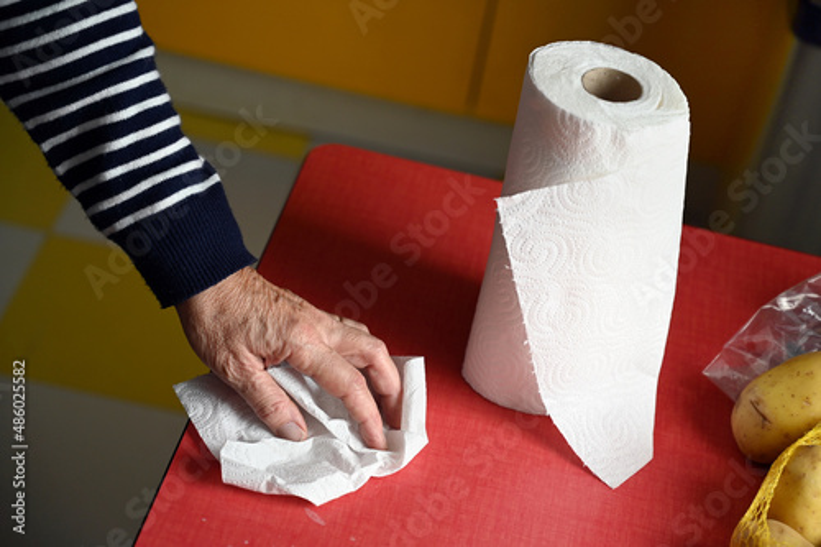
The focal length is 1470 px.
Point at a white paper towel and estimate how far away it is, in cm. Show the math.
Position in the image: (585, 253)
Opposite edges: (585, 464), (601, 46)
Span in pixels = √((601 - 585)² + (464 - 46)²) = 418 px
Physical span ≈ 27.0 cm
Depth = focal length × physical span / span in pixels = 1470 × 27.0 / 418 = 95.0 cm
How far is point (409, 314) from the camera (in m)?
1.074
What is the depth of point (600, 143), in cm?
90.2
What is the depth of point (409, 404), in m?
0.982
